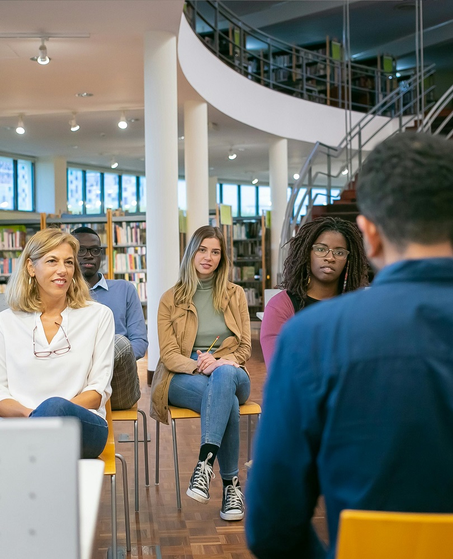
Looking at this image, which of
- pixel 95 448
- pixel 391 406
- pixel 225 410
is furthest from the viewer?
pixel 225 410

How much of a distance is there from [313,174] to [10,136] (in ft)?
27.2

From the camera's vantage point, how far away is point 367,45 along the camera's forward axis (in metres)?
14.6

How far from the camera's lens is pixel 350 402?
0.94 metres

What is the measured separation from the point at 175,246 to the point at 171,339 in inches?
135

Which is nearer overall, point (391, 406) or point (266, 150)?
point (391, 406)

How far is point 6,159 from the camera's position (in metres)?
13.0

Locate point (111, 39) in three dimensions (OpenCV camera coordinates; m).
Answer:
(-1.16, -2.42, 6.39)

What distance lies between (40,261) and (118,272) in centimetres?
735

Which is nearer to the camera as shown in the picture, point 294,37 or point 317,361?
point 317,361

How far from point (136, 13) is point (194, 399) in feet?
13.7

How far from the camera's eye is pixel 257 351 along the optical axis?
9.00 metres

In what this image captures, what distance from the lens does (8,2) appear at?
17.8 feet

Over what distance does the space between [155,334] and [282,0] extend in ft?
28.7

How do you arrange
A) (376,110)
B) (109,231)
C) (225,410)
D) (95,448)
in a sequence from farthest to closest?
(376,110) → (109,231) → (225,410) → (95,448)

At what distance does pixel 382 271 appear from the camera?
39.1 inches

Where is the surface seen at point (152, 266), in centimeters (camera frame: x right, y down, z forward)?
(-77, -14, 657)

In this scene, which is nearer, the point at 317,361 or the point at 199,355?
the point at 317,361

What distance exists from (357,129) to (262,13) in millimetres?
3141

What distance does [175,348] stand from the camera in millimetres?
3252

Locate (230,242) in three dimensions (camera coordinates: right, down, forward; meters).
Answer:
(0.07, -0.63, 10.70)

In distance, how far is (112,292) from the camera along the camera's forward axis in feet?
11.4

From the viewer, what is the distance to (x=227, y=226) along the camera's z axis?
10797mm
